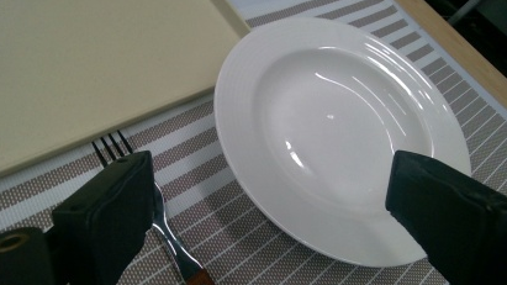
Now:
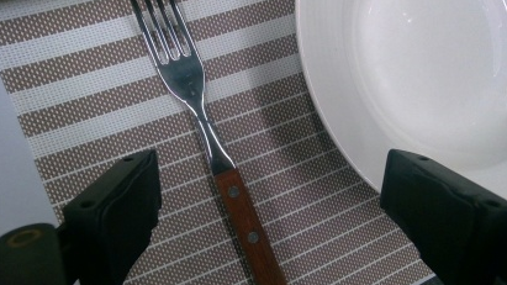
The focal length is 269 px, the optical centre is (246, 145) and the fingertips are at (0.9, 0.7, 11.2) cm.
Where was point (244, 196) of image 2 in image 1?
out of view
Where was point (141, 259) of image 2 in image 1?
out of view
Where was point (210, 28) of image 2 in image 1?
[162, 162]
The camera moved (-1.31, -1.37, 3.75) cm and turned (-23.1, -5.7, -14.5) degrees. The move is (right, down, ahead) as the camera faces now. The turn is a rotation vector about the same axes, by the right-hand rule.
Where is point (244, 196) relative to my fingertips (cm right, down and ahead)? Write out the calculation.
Match in image 1: out of view, so can't triangulate
Depth ≈ 14.6 cm
Right of the camera = (x - centre x) · depth / focal length = (244 - 246) · 14.6 / 269 = -0.1 cm
Down from the camera = (y - centre y) · depth / focal length = (196 - 145) · 14.6 / 269 = 2.8 cm
Offset = (right, down, depth) - fingertips = (-0.1, 2.8, 14.6) - (0.9, 0.7, 11.2) = (-1.0, 2.1, 3.4) cm
Between the fingers? no
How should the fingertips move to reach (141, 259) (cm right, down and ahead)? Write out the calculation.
Match in image 1: out of view, so can't triangulate
Depth ≈ 14.3 cm
Right of the camera = (x - centre x) · depth / focal length = (141 - 246) · 14.3 / 269 = -5.6 cm
Down from the camera = (y - centre y) · depth / focal length = (259 - 145) · 14.3 / 269 = 6.1 cm
Offset = (right, down, depth) - fingertips = (-5.6, 6.1, 14.3) - (0.9, 0.7, 11.2) = (-6.5, 5.4, 3.1) cm
Between the fingers? no
